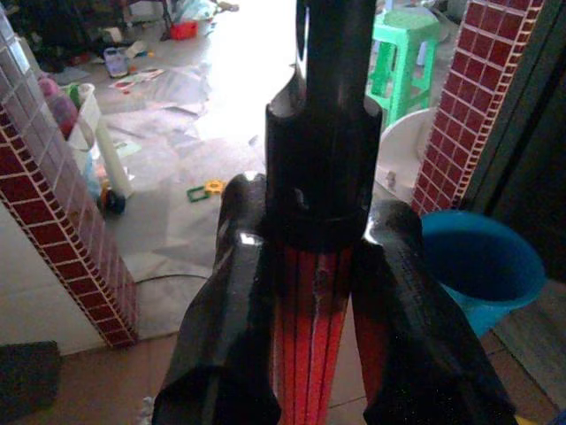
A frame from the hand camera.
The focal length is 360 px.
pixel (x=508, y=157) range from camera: 0.873 m.
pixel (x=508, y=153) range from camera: 0.866 m.
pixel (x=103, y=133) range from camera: 1.129 m.
